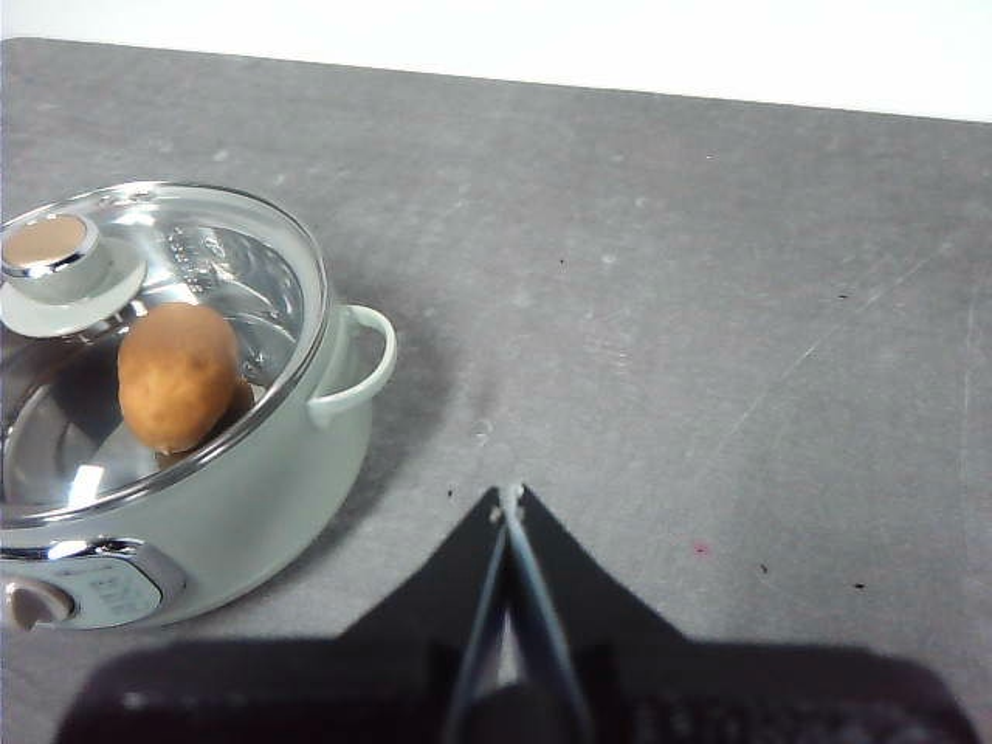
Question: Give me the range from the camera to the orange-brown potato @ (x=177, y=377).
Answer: It's 38.5 centimeters away.

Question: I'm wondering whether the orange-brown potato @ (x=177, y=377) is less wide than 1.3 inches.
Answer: no

